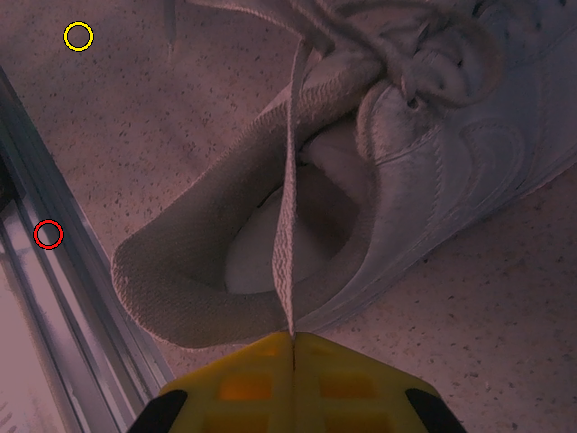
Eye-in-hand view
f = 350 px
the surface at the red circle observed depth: 11.9 inches
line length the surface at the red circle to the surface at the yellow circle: 7.5 inches
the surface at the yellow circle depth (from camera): 13.2 inches
